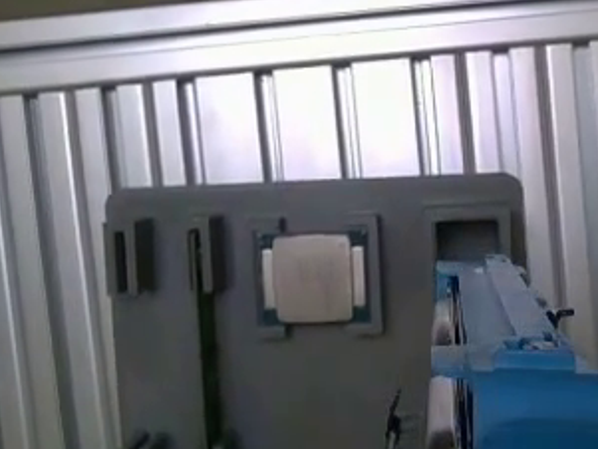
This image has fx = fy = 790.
How far back from the lens is the spot at column 291, row 74?
39 centimeters

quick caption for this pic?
A wrist-camera view of a dark grey fixture holding a square metal-topped chip on a ribbed metal surface, with a blue mechanical part at the right.

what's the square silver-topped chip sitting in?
It's sitting in a raised square holder on the dark grey plate.

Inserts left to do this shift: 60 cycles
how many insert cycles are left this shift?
There are 60 cycles left.

What is the true 3D distance from the grey fixture seen at column 175, row 376 to the spot at column 320, row 66?
17 centimeters

Distance of the grey fixture seen at column 175, row 376 from the lens?
40 centimeters

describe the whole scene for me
A dark grey plate with several slots and holders lies on a ribbed, silvery metal surface. A square chip with a metal top sits in one of the holders. A blue mechanical part comes in from the lower right and covers part of the plate.

